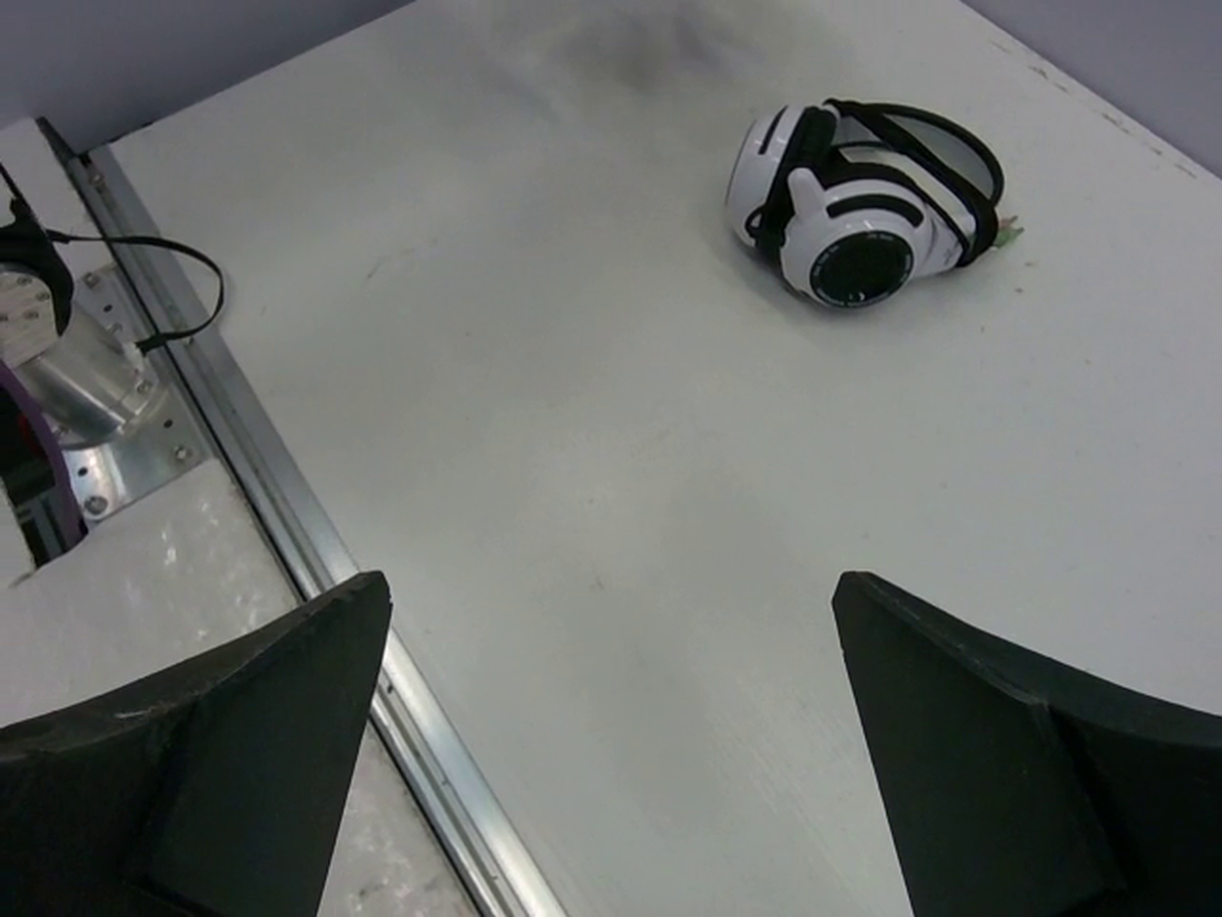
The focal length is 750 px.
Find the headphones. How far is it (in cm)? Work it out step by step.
Position in the image: (846, 199)
Edge pixels: (726, 197), (997, 214)
Span in the image = sqrt((997 - 726)**2 + (214 - 197)**2) = 272 px
Physical span ~ 18.3 cm
Distance from the camera = focal length * physical span / span in the image = 750 * 18.3 / 272 = 50.5 cm
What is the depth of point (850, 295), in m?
0.502
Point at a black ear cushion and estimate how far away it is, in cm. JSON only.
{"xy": [812, 134], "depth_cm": 47.8}
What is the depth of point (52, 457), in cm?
49.1
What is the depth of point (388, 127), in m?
0.624
